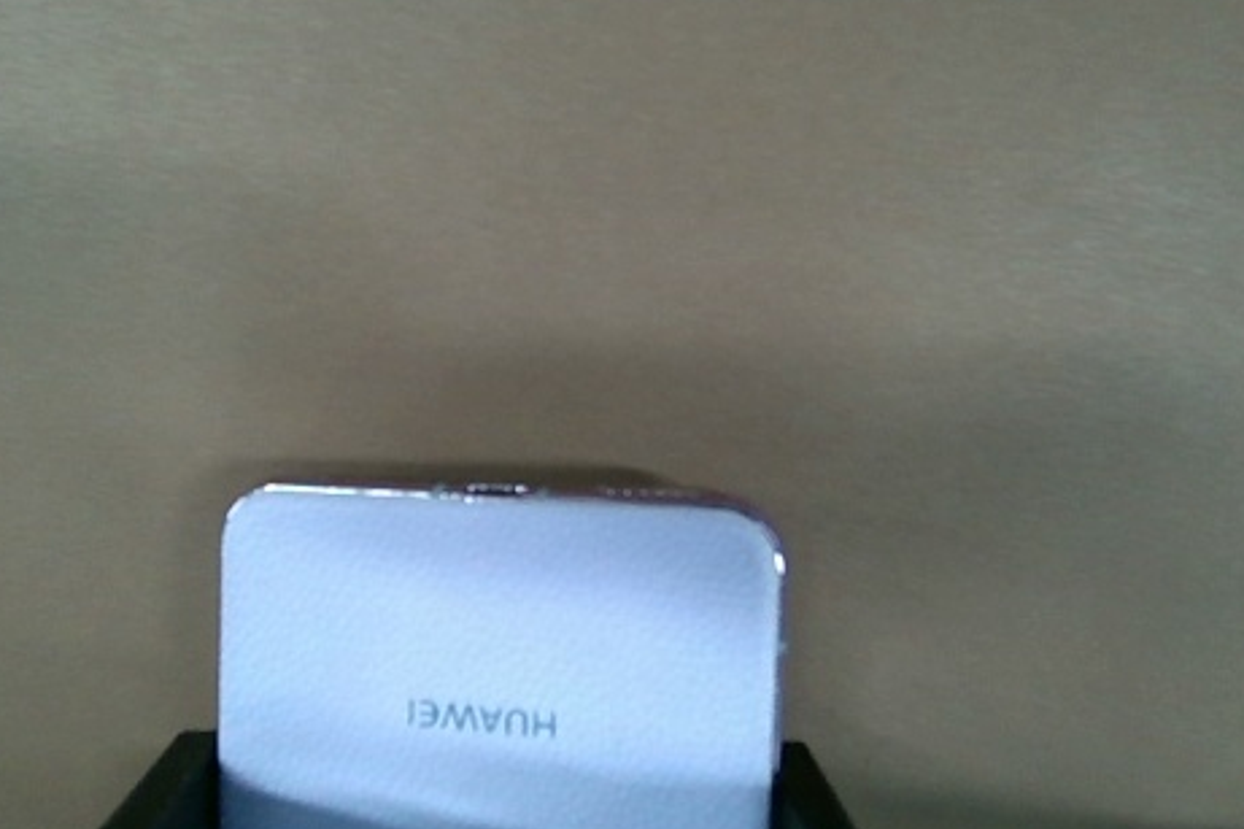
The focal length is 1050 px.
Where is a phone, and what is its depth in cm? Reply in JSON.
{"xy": [497, 689], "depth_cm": 13.6}
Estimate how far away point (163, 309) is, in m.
0.150
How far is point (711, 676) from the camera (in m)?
0.133
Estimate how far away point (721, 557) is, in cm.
13.3
